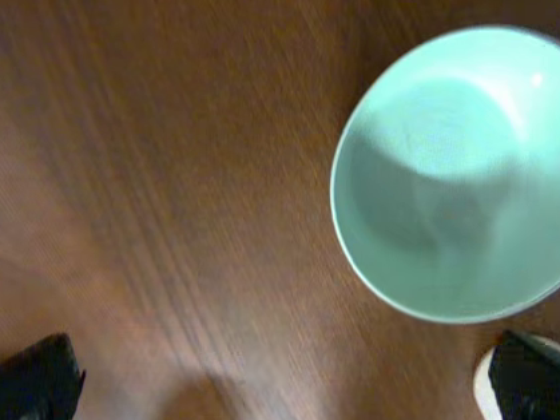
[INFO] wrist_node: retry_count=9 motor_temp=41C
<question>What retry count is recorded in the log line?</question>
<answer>The recorded retry count is 9.</answer>
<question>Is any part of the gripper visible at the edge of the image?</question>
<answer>Yes, dark gripper fingertips are visible in the lower corners.</answer>
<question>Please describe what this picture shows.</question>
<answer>The picture shows a pale green bowl on a brown wood-grain surface, with a partly visible white object below it and dark gripper fingertips in the lower corners.</answer>
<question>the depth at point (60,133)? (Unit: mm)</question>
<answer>209</answer>
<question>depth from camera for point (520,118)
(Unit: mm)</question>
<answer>197</answer>
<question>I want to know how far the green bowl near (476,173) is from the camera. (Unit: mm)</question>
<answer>217</answer>
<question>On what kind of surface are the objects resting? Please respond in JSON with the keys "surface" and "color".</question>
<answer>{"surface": "wood-grain surface", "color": "brown"}</answer>
